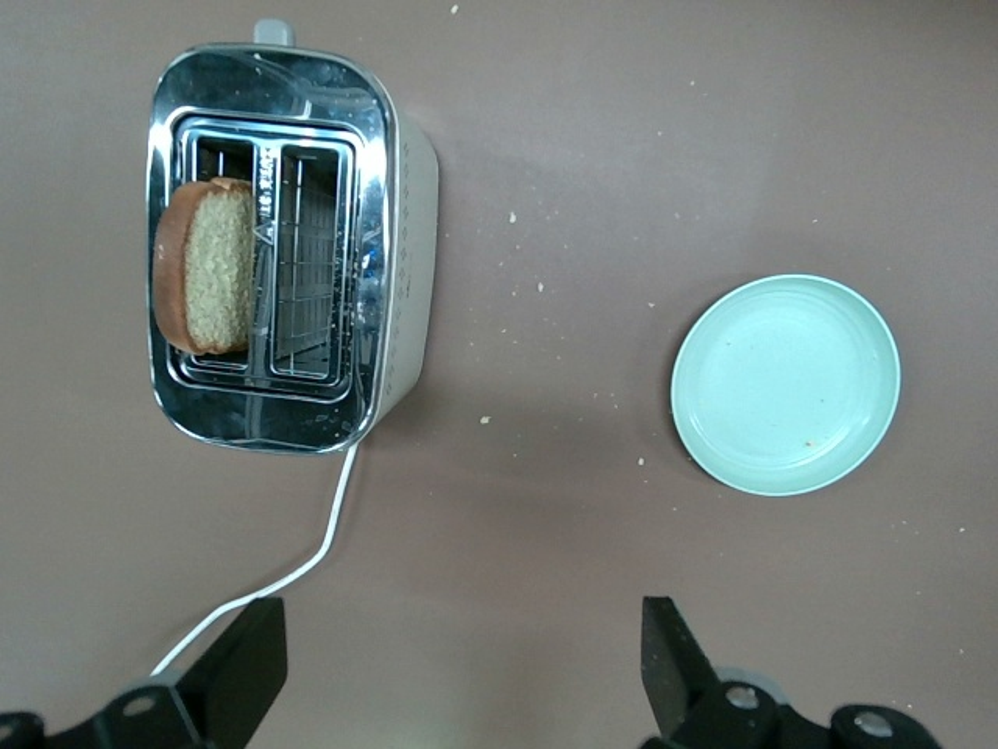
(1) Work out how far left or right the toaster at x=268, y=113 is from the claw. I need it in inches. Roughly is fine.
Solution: Left: 5in
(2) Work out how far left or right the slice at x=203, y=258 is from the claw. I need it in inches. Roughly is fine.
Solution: Left: 6in
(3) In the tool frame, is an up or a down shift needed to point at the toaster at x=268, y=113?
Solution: Up
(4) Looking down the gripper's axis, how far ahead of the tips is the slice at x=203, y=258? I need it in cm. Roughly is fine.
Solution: 19cm
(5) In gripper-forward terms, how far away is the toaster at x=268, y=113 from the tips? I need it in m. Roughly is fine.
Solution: 0.20m
